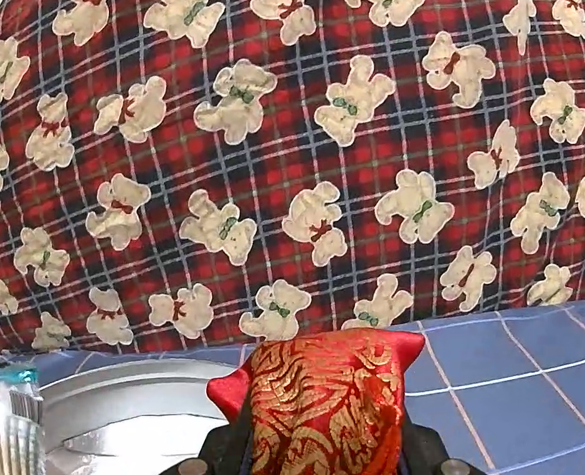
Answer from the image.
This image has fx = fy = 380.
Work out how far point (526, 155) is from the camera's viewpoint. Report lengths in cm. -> Around 33.4 centimeters.
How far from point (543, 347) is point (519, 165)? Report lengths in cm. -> About 18.3 centimeters, straight-line.
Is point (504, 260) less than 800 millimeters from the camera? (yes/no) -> yes
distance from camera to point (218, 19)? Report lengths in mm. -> Somewhere near 300 millimeters.
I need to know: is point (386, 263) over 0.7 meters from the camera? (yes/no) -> no
